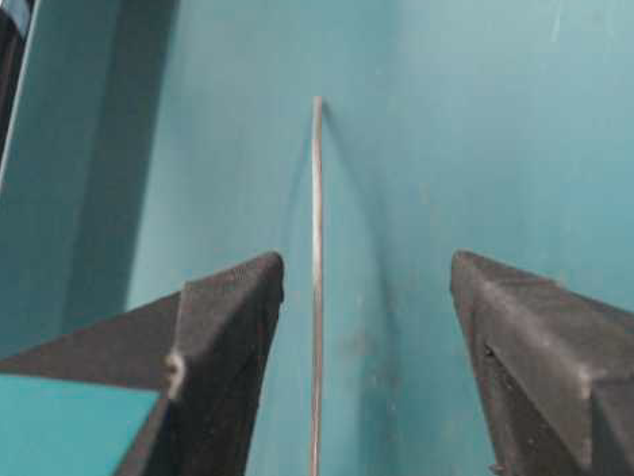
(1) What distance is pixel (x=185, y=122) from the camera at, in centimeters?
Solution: 21.2 centimeters
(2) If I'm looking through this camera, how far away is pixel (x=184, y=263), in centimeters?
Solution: 20.4 centimeters
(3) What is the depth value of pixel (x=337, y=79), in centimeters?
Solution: 21.6 centimeters
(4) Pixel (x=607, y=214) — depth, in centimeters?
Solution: 21.1 centimeters
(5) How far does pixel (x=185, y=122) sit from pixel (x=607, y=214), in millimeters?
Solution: 104 millimeters
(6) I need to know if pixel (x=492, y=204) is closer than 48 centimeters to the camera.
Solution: yes
